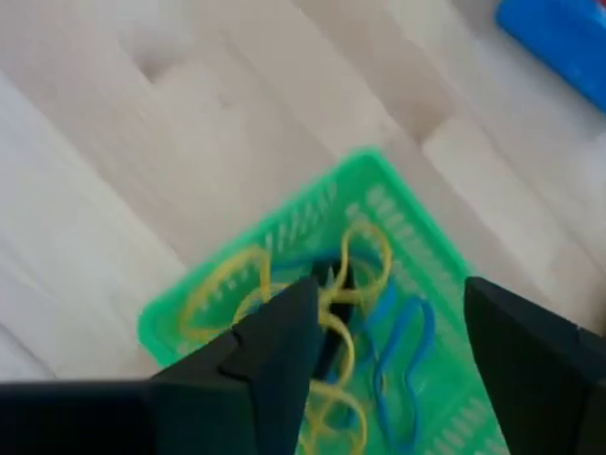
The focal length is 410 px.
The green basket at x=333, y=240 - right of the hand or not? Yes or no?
No.
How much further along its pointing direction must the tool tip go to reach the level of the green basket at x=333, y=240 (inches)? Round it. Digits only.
3
